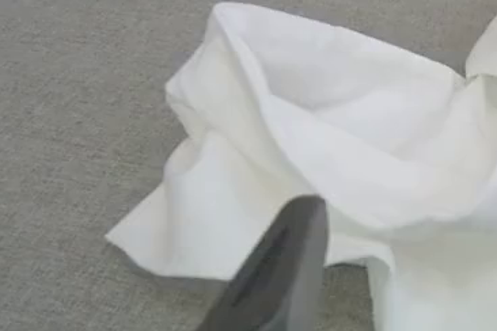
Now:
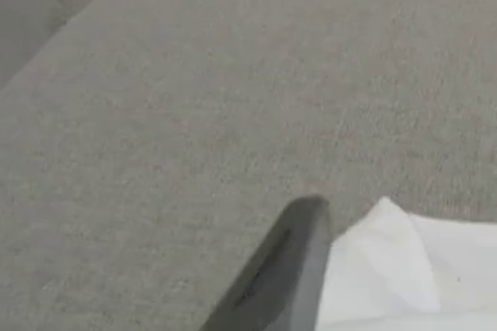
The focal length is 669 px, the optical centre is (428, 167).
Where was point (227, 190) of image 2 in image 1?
[72, 23]
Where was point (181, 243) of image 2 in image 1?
[20, 50]
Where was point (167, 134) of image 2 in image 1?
out of view
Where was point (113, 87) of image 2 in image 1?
out of view
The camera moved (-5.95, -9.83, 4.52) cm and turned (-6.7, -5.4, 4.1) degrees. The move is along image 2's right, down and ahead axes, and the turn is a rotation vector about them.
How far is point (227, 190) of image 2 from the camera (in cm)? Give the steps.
Same point in image 1: (72, 23)
Lens distortion: small
Corrected for the turn = (72, 23) rotated by (6.7, 5.4, -4.1) degrees = (128, -29)
Disparity in y = -29 - 190 = -219 px
Pixels from centre = -29 - 167 = -196 px
Depth = (focal length * move down - pixels from centre * move ahead) / disparity = (669 * (-9.83) - (-196) * 4.52) / (-219) = (-6576.27 - (-885.92)) / (-219) = -5690.35 / (-219) = 26.0 cm
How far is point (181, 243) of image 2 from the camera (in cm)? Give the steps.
Same point in image 1: (20, 50)
Lens distortion: small
Corrected for the turn = (20, 50) rotated by (6.7, 5.4, -4.1) degrees = (84, 3)
Disparity in y = 3 - 243 = -240 px
Pixels from centre = 3 - 167 = -164 px
Depth = (focal length * move down - pixels from centre * move ahead) / disparity = (669 * (-9.83) - (-164) * 4.52) / (-240) = (-6576.27 - (-741.28)) / (-240) = -5834.99 / (-240) = 24.3 cm
